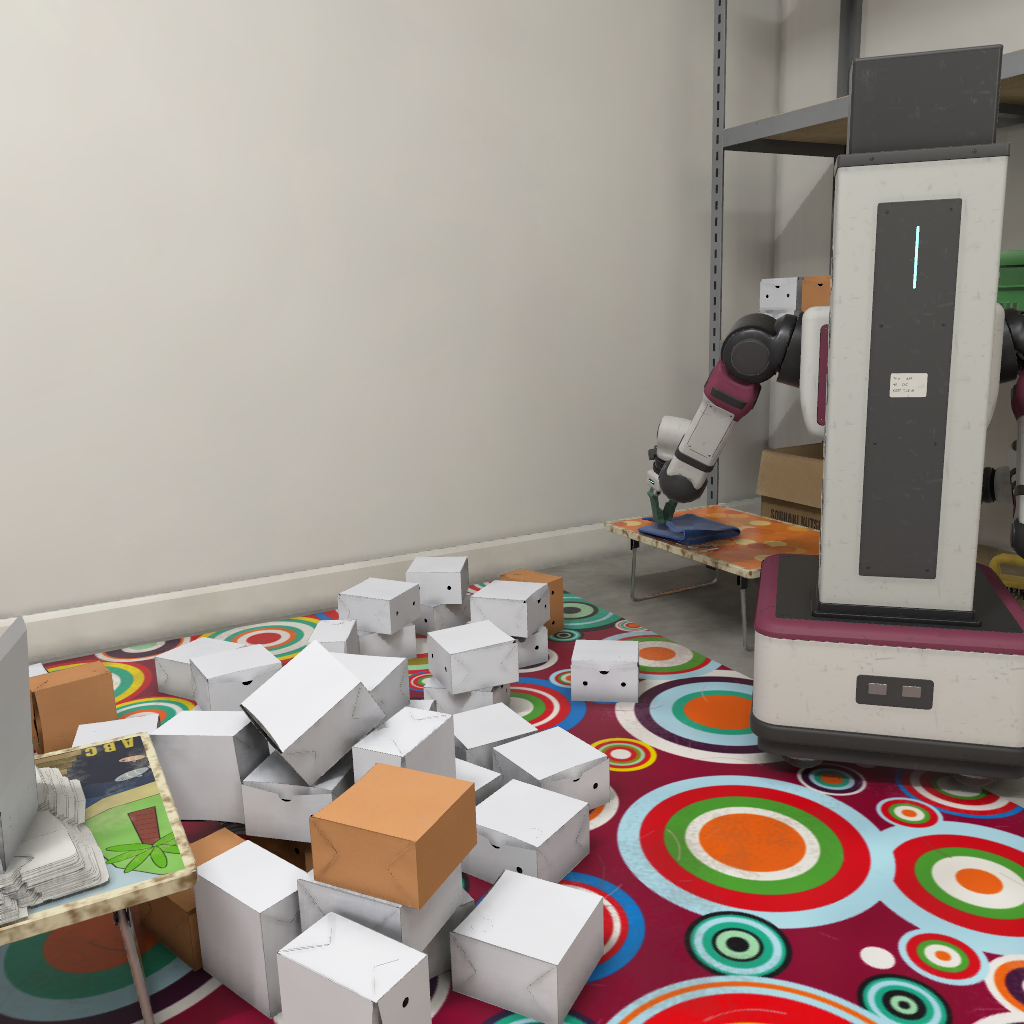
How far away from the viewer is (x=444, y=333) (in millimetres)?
2271

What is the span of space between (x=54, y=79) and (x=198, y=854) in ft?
4.966

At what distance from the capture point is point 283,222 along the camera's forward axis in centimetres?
204.2

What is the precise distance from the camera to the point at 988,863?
115.1cm

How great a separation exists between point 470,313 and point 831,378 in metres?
1.193

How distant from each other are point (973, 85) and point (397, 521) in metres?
1.531

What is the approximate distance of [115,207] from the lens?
74.02 inches

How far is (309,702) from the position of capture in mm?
1104

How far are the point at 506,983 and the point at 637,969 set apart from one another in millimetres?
152

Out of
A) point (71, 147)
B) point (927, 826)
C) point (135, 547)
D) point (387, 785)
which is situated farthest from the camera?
point (135, 547)

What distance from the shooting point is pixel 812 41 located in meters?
2.502

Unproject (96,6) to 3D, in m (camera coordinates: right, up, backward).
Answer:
(-0.810, 0.985, -1.803)

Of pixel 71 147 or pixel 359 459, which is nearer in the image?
pixel 71 147

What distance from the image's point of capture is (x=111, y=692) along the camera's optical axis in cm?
155.0

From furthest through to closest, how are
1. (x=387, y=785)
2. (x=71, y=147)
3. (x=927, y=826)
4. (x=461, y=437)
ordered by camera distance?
(x=461, y=437) > (x=71, y=147) > (x=927, y=826) > (x=387, y=785)

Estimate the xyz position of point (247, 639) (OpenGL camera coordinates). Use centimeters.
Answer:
(-58.0, -28.0, -203.0)

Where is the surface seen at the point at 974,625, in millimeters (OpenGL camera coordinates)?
(640, -157, -1281)

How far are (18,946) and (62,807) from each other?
23.1 cm

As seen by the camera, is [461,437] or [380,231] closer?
[380,231]

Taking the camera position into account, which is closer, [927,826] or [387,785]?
[387,785]

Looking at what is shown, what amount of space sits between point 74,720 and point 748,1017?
1.139m

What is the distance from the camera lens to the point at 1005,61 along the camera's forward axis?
159.2cm

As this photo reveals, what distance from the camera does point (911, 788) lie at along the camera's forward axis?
52.42 inches
